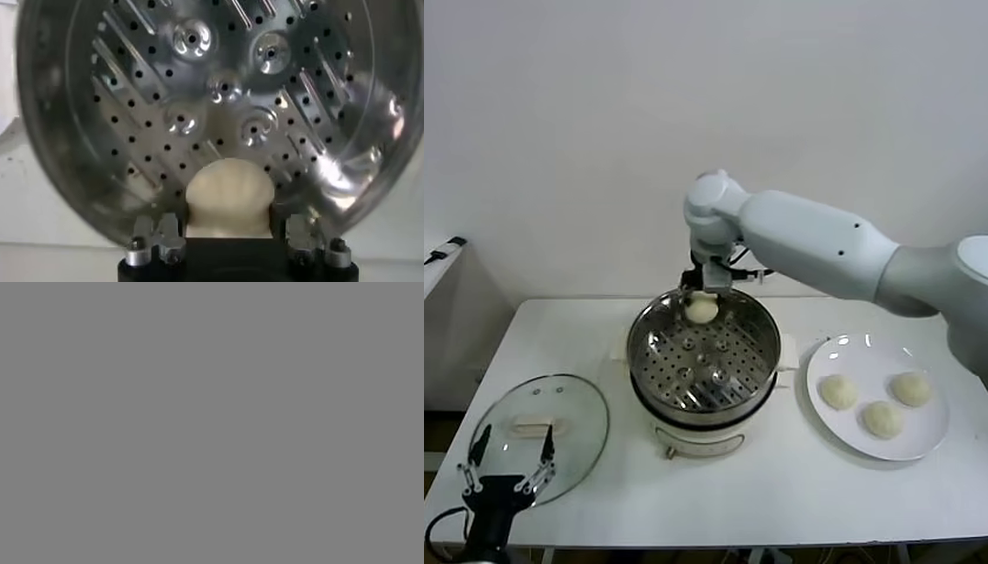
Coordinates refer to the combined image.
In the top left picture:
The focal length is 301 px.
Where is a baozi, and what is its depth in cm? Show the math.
Pixel: (227, 198)
Edges: (186, 197), (273, 197)
Span in the image = 273 − 186 = 87 px
Real span ≈ 6.8 cm
Depth = focal length × real span ÷ span in the image = 301 × 6.8 ÷ 87 = 23.5 cm
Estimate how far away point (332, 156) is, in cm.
30.3
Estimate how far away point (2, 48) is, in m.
0.213
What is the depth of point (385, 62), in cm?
25.9
